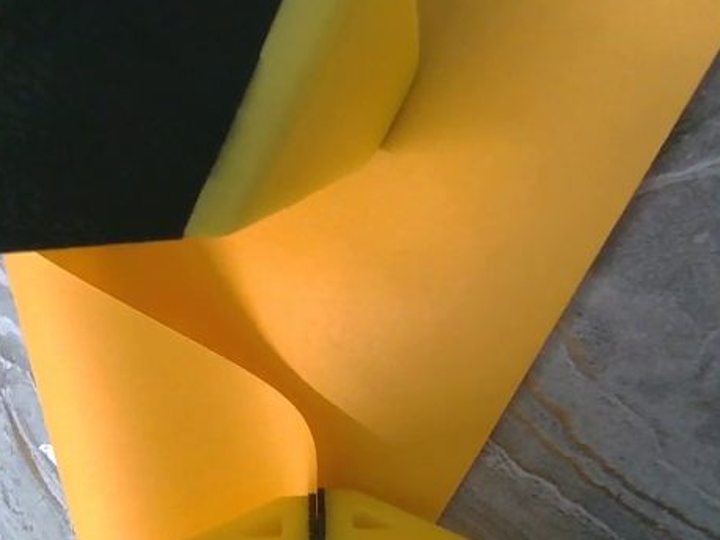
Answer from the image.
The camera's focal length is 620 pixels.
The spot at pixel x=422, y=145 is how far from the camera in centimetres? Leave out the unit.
8.3

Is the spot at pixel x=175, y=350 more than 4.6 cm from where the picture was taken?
yes

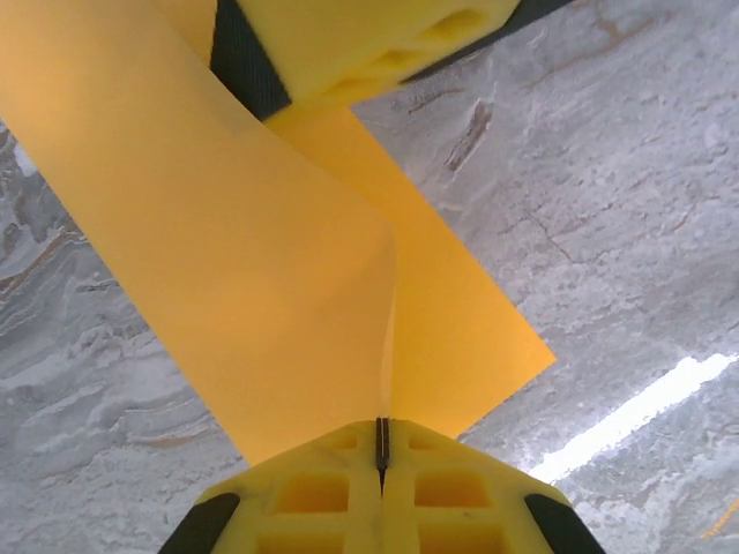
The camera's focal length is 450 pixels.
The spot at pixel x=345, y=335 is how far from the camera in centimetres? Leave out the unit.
14.1

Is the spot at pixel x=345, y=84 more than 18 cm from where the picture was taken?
no

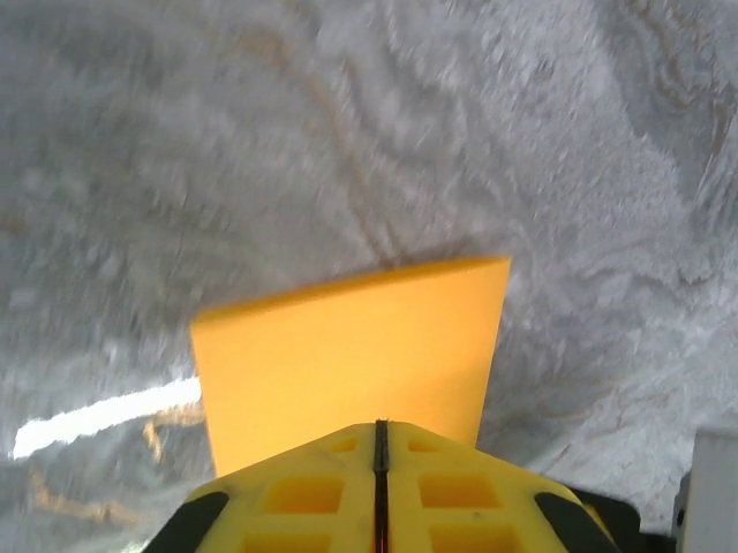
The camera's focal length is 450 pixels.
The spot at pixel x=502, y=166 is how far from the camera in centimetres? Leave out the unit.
13.9

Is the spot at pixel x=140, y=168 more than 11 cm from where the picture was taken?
no

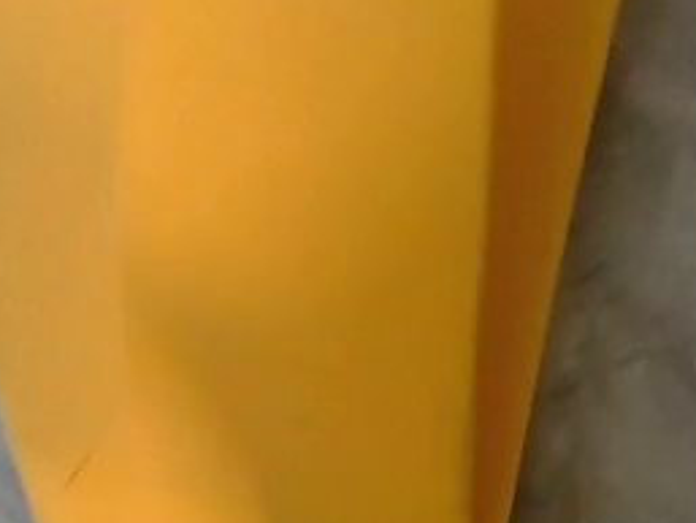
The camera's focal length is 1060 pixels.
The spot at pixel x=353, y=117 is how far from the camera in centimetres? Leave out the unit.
6.7

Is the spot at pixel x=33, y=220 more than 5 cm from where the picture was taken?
yes

